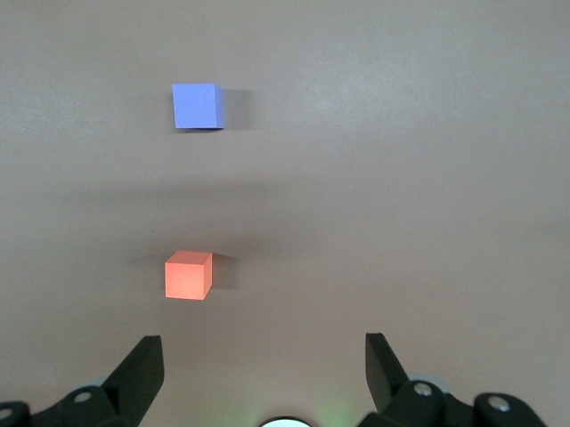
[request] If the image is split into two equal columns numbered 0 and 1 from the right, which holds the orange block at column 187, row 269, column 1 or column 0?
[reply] column 1
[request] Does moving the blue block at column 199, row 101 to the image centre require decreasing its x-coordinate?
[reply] no
